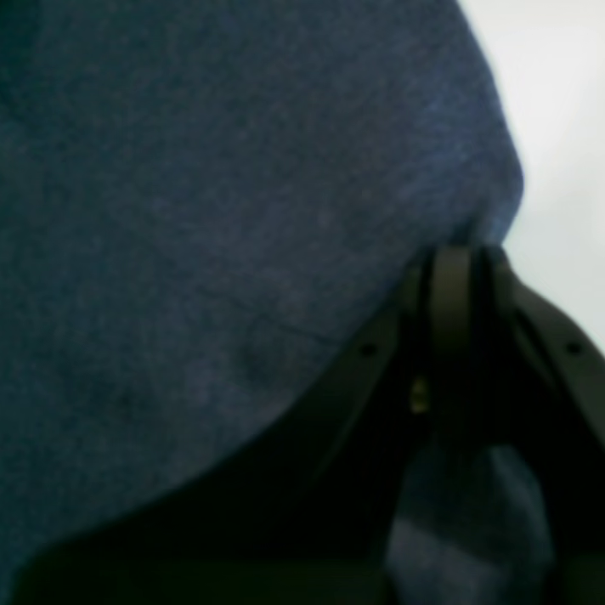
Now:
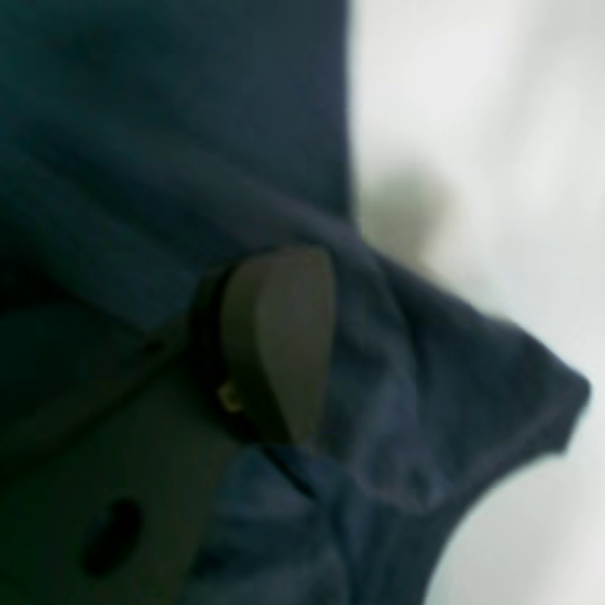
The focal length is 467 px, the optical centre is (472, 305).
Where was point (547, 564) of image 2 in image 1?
out of view
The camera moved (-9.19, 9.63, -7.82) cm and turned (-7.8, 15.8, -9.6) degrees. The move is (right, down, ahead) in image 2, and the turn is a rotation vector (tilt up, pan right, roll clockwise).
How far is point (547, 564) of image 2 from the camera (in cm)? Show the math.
In image 1: out of view, so can't triangulate
Estimated depth ≈ 20.6 cm
